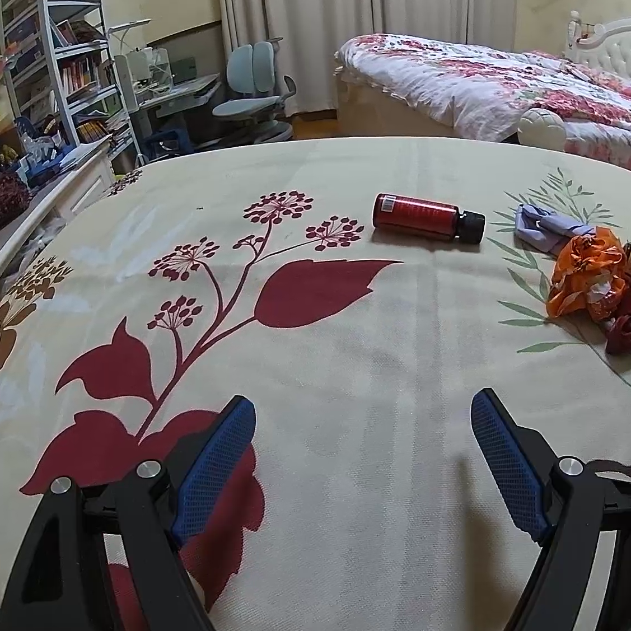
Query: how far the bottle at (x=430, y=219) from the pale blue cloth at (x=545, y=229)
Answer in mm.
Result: My estimate is 81 mm.
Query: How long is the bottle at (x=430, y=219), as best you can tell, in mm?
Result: Around 70 mm, longest side.
